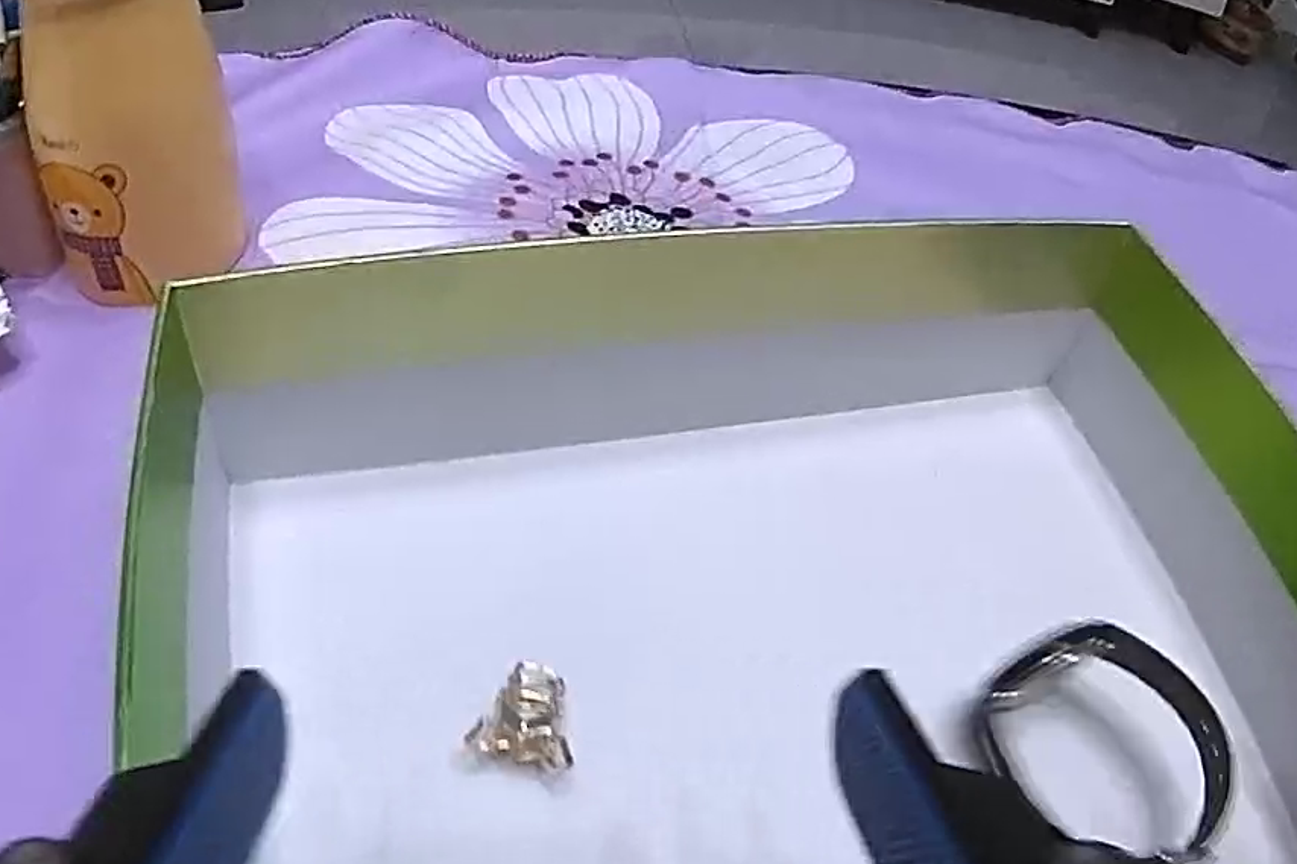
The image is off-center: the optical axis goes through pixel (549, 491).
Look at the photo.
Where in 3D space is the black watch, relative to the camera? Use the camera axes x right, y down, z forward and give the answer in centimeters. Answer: (15.3, 8.2, 20.6)
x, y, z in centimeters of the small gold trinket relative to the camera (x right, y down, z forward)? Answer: (-0.7, 6.4, 19.2)
